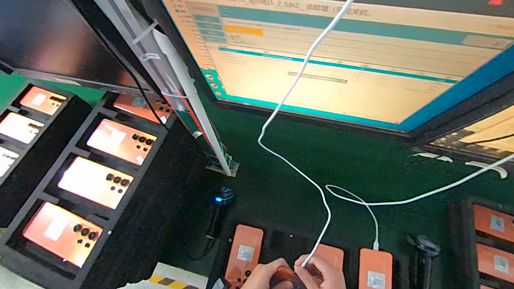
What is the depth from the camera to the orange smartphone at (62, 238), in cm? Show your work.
Edges: (32, 216), (91, 250)
Actual size across the line of sight ≈ 14.5 cm
Apparent size = sqrt((91 - 32)^2 + (250 - 216)^2) = 68 px
Focal length ≈ 220 px
Distance = focal length * actual size / apparent size = 220 * 14.5 / 68 = 46.9 cm
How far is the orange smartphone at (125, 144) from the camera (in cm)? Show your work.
Edges: (94, 130), (149, 152)
Actual size across the line of sight ≈ 14.8 cm
Apparent size = sqrt((149 - 94)^2 + (152 - 130)^2) = 59 px
Distance = focal length * actual size / apparent size = 220 * 14.8 / 59 = 55.2 cm
